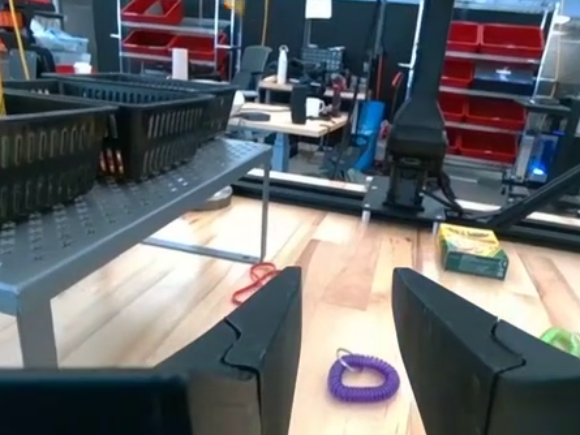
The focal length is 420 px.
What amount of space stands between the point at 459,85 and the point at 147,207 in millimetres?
3840

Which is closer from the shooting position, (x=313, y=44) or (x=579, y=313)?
(x=579, y=313)

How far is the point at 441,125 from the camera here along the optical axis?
0.585 m

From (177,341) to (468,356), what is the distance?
12.55 inches

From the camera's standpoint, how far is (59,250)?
0.621 ft

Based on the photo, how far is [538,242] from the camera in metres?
0.601

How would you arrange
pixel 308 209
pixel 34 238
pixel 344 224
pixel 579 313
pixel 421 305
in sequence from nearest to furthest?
pixel 421 305
pixel 34 238
pixel 579 313
pixel 344 224
pixel 308 209

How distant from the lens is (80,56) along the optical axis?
240.0cm

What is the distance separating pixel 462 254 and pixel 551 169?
135.42 inches

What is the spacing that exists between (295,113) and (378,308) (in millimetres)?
1671

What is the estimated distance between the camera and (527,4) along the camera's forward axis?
3618 mm

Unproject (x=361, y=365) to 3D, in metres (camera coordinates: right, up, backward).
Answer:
(0.057, -0.117, -0.330)

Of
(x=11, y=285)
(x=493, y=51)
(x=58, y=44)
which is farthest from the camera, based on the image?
(x=493, y=51)

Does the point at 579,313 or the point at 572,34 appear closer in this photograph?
the point at 579,313

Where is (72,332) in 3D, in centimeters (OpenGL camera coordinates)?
(-17.7, -9.4, -35.1)

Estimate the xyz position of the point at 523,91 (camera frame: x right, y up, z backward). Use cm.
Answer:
(197.8, 106.6, -345.4)

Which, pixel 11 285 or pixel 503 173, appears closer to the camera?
pixel 11 285

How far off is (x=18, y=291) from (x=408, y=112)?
53.7 centimetres

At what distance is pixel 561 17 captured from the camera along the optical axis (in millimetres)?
3499

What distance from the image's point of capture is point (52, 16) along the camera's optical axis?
8.213 ft

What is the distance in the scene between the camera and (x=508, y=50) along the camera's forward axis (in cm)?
346.1

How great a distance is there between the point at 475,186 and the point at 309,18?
6.713 ft

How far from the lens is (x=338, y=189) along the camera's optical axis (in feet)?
2.400
